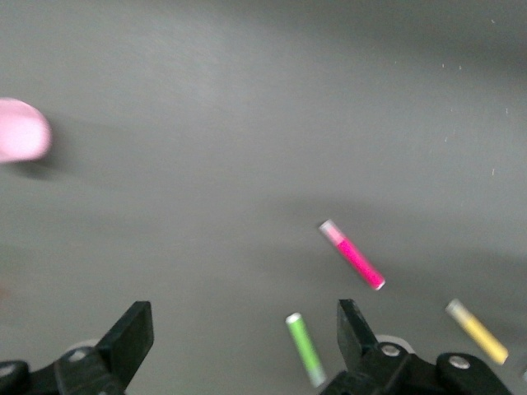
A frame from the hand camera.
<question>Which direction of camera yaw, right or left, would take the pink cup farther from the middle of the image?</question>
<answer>right</answer>
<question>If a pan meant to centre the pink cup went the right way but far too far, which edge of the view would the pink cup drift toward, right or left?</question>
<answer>right</answer>
